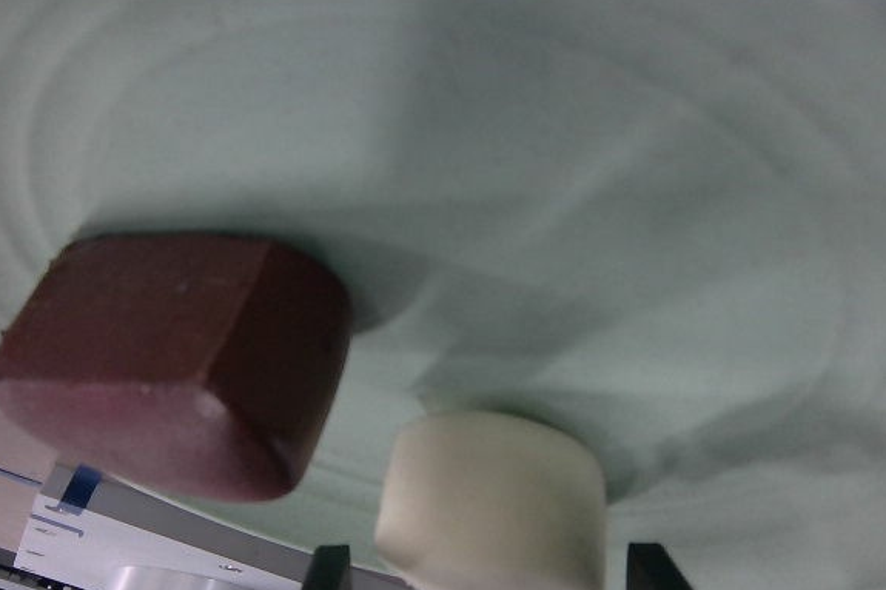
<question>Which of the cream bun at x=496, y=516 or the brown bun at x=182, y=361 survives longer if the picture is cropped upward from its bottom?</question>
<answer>the brown bun</answer>
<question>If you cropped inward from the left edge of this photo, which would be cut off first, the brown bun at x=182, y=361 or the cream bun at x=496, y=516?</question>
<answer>the brown bun</answer>
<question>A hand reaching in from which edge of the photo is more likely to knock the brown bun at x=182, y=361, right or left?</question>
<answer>left</answer>
